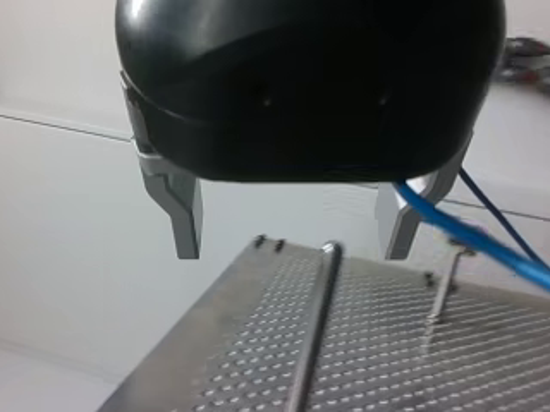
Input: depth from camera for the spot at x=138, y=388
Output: ~14.9 in
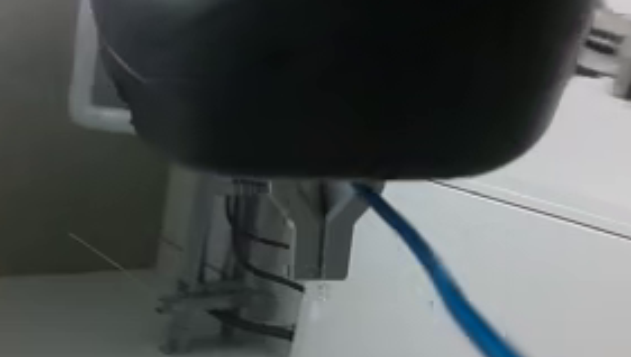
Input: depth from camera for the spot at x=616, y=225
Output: ~44.6 in
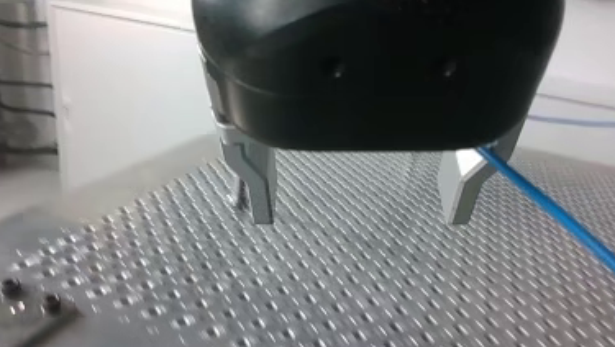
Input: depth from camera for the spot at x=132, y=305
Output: ~12.1 in
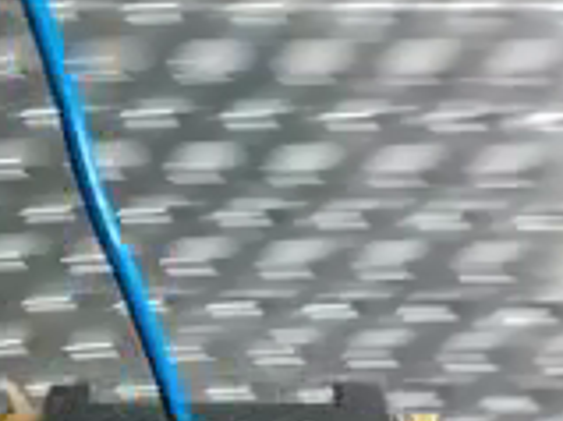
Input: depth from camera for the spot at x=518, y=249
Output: ~8.7 in
